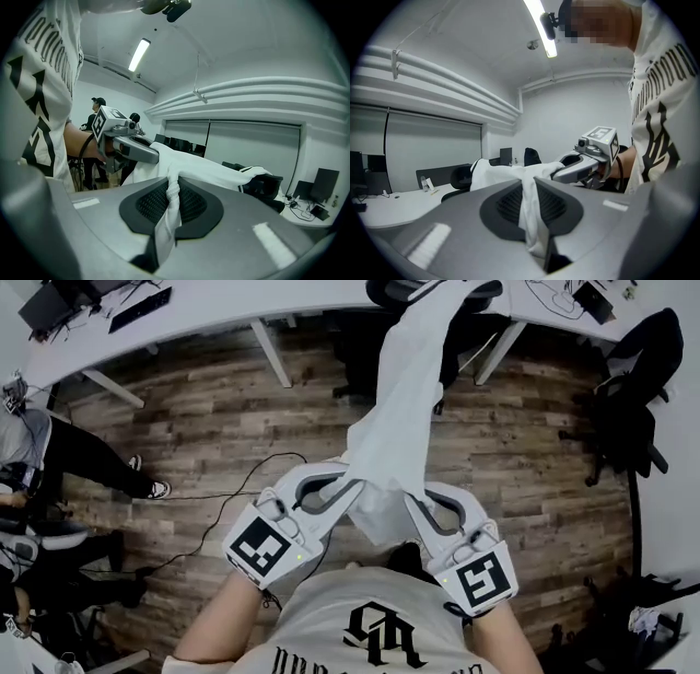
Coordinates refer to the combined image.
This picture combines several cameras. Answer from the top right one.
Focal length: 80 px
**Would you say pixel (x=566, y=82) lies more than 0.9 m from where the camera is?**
yes

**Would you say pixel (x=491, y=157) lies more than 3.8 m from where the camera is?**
no

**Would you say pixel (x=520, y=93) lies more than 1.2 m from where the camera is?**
yes

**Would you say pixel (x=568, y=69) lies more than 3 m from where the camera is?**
no

